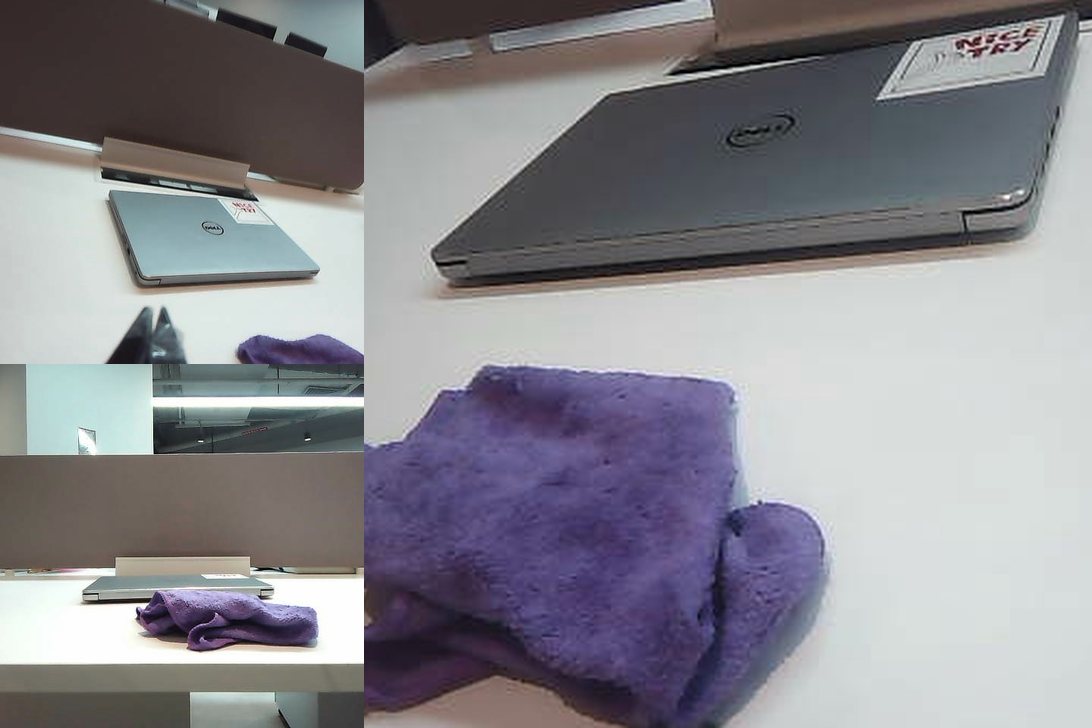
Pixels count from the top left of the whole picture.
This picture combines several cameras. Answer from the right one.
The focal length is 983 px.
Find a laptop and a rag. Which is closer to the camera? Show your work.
Laptop: at (768, 157), depth ~ 52.3 cm
Rag: at (562, 538), depth ~ 28.3 cm
Compare the depths: 28.3 < 52.3
Closer: rag
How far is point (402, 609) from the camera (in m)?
0.291
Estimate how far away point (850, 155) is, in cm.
49.4
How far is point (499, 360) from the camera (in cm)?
45.3
